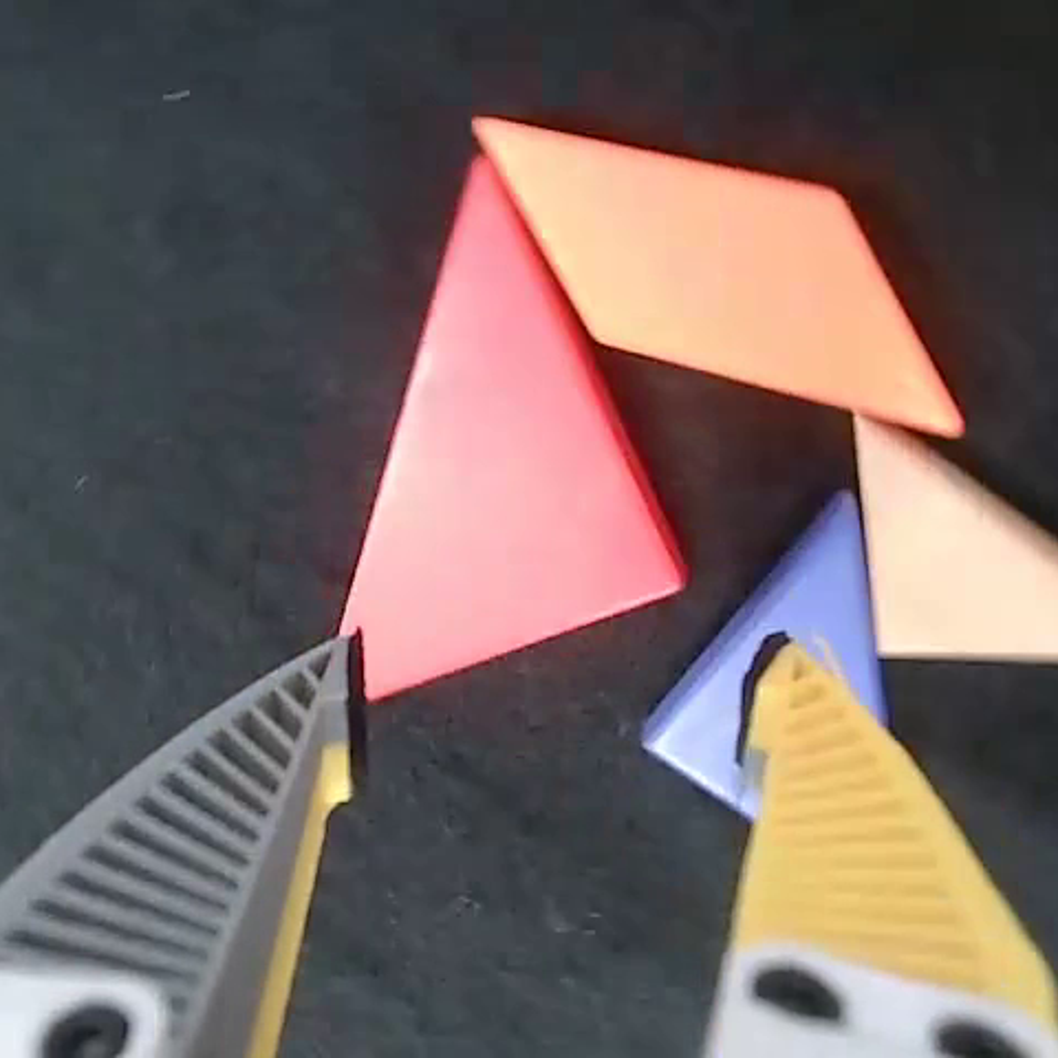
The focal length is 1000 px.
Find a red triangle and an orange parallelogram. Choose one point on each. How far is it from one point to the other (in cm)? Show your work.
Red triangle: pixel (503, 472), depth ≈ 15.5 cm
Orange parallelogram: pixel (713, 265), depth ≈ 13.4 cm
Offset in the image plane ≈ 3.7 cm
Depth offset = 15.5 - 13.4 = 2.1 cm
Straight-line distance = √(offset in the image plane² + depth offset²) = √(3.7² + 2.1²) = 4.3 cm
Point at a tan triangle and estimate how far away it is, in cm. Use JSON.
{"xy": [977, 574], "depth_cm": 13.2}
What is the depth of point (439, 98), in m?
0.146
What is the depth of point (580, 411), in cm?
14.7
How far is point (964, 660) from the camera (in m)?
0.139
